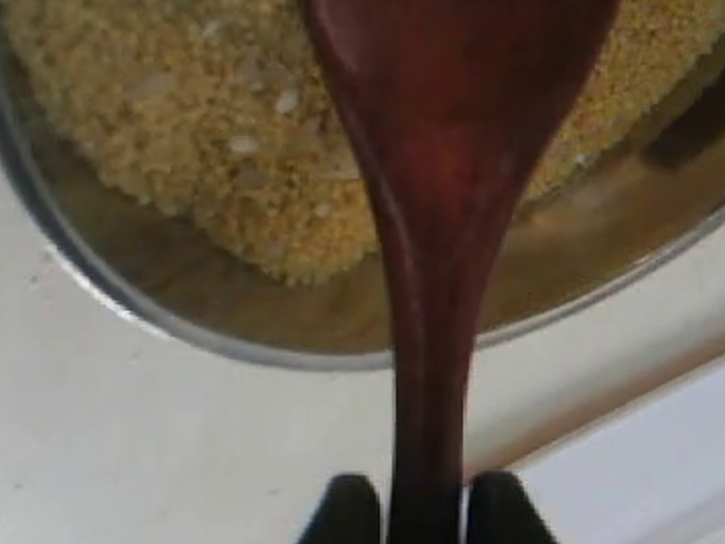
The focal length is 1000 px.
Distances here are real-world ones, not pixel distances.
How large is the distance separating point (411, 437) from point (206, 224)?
0.05 metres

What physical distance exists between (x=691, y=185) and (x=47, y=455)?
0.16m

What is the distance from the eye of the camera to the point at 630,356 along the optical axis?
347 millimetres

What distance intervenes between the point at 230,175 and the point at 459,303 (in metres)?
0.05

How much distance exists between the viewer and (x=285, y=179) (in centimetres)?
14.1

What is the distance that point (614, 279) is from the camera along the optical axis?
16.6 centimetres

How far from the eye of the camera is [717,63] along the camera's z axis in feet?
0.55

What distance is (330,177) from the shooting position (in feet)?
0.47

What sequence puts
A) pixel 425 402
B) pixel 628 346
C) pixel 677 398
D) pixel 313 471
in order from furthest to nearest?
pixel 677 398, pixel 628 346, pixel 313 471, pixel 425 402

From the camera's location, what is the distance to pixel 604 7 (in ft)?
0.36

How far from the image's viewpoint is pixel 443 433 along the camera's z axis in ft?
0.34

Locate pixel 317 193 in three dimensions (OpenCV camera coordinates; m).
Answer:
(-0.006, -0.011, 0.144)

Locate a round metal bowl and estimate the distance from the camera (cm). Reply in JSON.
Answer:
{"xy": [165, 301], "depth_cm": 12.4}

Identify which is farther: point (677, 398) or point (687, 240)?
point (677, 398)

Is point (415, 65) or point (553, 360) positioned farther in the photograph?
point (553, 360)

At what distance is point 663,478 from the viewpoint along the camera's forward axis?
45.5 centimetres

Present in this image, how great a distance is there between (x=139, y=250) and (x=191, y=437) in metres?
0.15

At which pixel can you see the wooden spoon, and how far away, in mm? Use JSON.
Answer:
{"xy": [464, 104], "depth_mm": 106}

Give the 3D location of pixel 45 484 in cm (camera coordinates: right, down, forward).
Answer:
(-7.7, 5.2, 25.2)

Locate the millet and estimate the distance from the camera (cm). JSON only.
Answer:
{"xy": [157, 61], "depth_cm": 12.0}
